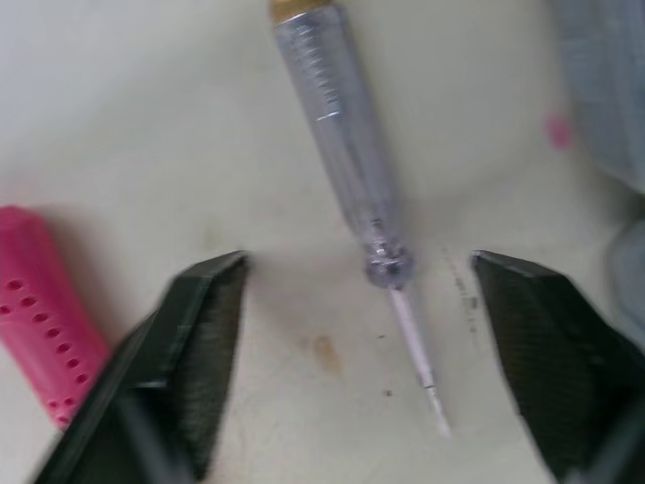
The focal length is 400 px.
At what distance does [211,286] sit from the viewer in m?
0.082

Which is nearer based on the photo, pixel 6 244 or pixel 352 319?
pixel 6 244

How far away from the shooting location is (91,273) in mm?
96

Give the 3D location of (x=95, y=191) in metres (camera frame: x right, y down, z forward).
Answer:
(-0.052, -0.012, 0.088)

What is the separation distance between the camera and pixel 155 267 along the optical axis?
0.316 ft

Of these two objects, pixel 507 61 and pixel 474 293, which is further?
pixel 474 293

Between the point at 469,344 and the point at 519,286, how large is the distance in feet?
0.123

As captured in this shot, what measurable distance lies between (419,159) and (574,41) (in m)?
0.037

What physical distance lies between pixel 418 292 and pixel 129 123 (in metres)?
0.080

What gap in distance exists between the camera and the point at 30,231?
0.283 ft

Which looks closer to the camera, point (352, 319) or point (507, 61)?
point (507, 61)

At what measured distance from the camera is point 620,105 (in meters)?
0.074

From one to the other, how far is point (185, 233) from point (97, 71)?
38 millimetres

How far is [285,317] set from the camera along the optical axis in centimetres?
10.4

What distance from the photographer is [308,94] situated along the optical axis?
84 millimetres

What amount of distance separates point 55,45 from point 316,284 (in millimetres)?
76

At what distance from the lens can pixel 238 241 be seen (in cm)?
9.6

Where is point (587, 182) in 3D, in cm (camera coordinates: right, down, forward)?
(6.5, -1.5, 9.5)

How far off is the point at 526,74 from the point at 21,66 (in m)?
0.106

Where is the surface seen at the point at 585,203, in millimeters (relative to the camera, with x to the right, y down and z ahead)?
(65, -10, 97)

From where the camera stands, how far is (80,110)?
0.269ft
